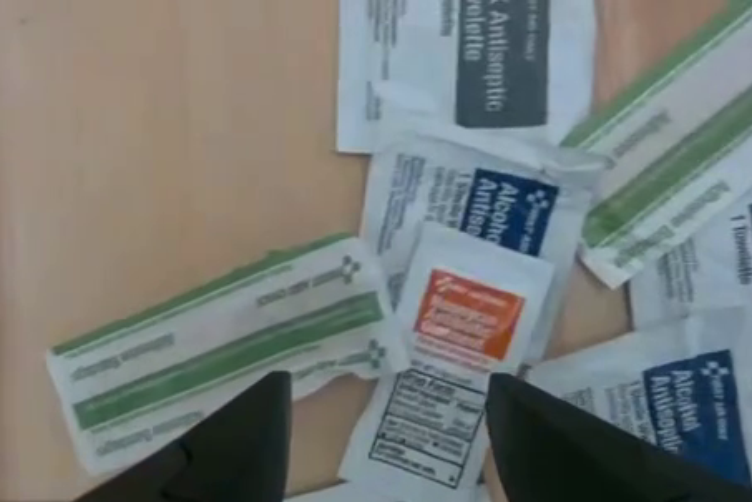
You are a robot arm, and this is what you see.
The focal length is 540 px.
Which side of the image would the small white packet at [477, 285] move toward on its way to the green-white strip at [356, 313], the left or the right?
Left
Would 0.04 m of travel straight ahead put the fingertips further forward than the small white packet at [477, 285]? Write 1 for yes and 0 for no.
1
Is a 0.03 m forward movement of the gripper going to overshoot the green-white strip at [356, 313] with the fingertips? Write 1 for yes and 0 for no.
1
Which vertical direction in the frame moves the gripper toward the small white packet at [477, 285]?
Up
